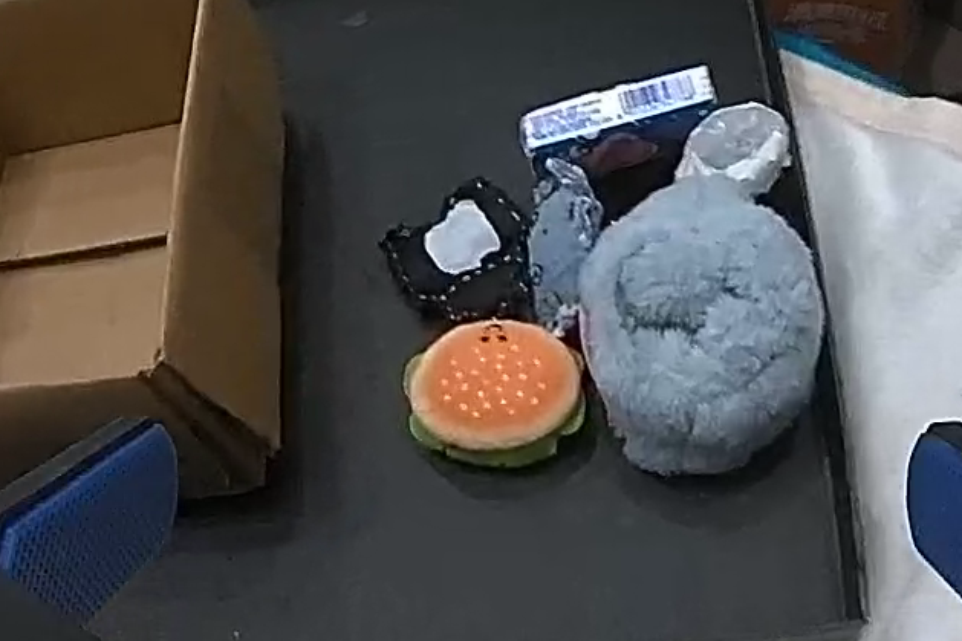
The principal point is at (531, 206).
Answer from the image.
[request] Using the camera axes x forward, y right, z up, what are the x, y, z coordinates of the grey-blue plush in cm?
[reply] [34.2, 4.9, -4.2]
